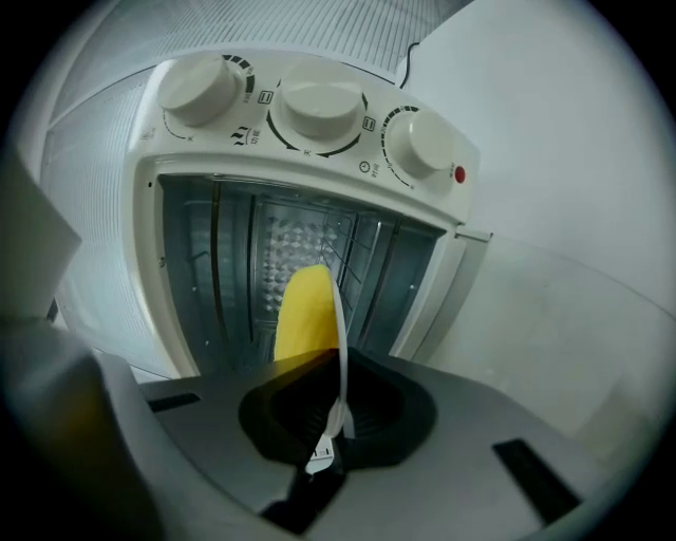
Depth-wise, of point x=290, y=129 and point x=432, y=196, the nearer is point x=290, y=129.
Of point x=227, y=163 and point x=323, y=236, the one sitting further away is point x=323, y=236.
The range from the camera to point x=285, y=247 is thirty-five centimetres.
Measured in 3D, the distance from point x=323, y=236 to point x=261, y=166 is twenty-eight centimetres.
